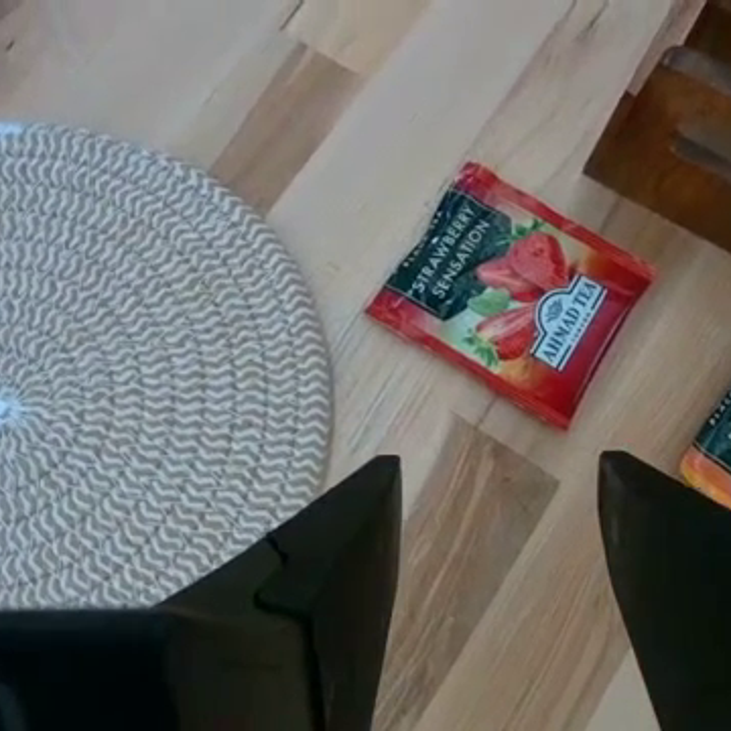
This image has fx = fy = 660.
Relative to the round white woven disc, is a leftward gripper move in the camera view a move away from or toward it?
Answer:
toward
If the image is given a quarter turn clockwise, would the round white woven disc end up above or below the red strawberry sachet at (514, 291)?
Answer:
above
If x were measured leftward from the right edge, which of the red strawberry sachet at (514, 291) and the image centre would have the higher x, the object or the centre?
Answer:
the centre
